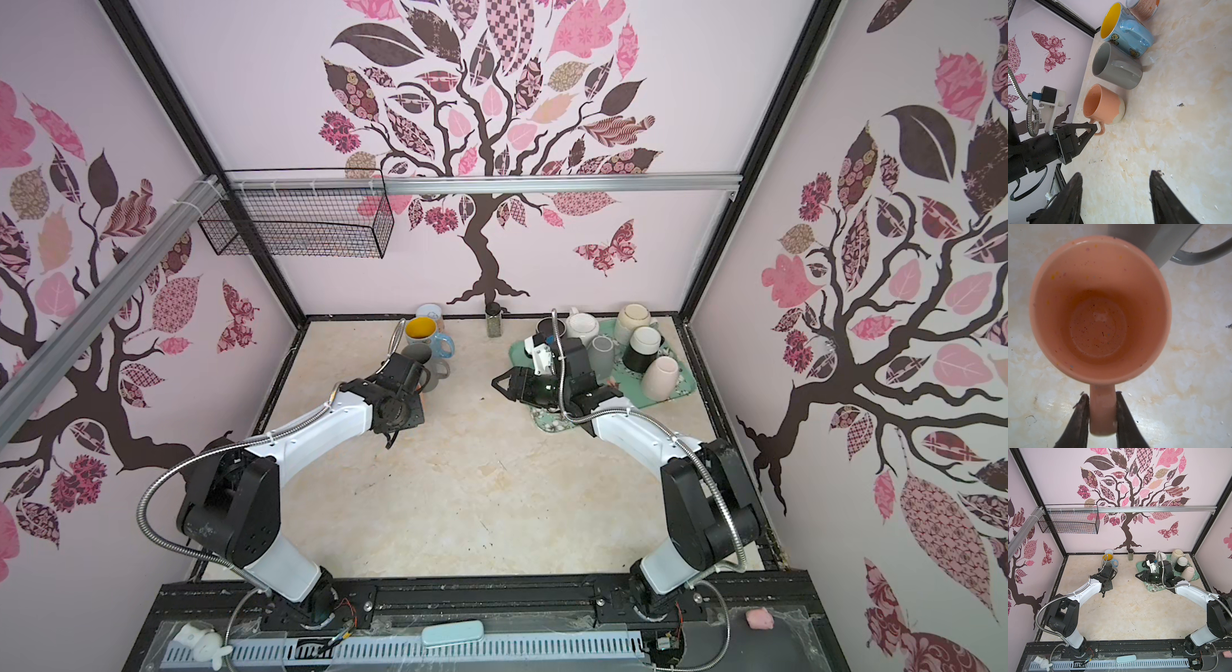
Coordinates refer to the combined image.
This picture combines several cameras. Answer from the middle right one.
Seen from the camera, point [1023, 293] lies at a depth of 6.0 inches.
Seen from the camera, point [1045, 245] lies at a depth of 6.1 inches.
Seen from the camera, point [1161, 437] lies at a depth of 7.5 inches.
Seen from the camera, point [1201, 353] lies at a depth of 7.8 inches.
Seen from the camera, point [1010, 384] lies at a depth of 6.0 inches.
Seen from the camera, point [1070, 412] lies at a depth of 6.6 inches.
